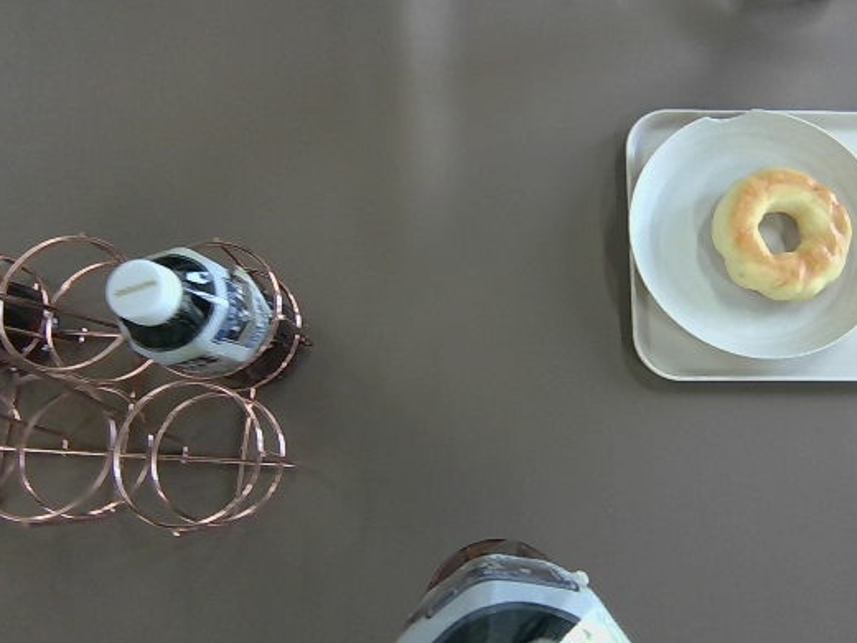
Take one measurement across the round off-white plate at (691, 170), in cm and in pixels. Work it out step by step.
Actual size ~ 19.8 cm
Edge pixels: (759, 111), (759, 358)
Apparent size = 358 - 111 = 247 px
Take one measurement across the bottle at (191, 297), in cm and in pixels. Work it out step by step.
Actual size ~ 6.0 cm
Edge pixels: (167, 365), (206, 258)
Apparent size = sqrt((206 - 167)**2 + (365 - 258)**2) = 114 px
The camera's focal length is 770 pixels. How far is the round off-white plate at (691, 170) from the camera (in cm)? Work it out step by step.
Distance from the camera = focal length * actual size / apparent size = 770 * 19.8 / 247 = 61.7 cm
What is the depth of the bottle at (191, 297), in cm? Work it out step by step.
Distance from the camera = focal length * actual size / apparent size = 770 * 6.0 / 114 = 40.5 cm
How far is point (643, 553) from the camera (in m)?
0.55
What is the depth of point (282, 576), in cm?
53.9
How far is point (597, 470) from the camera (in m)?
0.56
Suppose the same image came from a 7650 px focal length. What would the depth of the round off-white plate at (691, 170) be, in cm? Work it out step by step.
Distance from the camera = focal length * actual size / apparent size = 7650 * 19.8 / 247 = 613.2 cm
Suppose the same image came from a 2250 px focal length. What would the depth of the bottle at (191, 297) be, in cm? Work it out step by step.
Distance from the camera = focal length * actual size / apparent size = 2250 * 6.0 / 114 = 118.4 cm
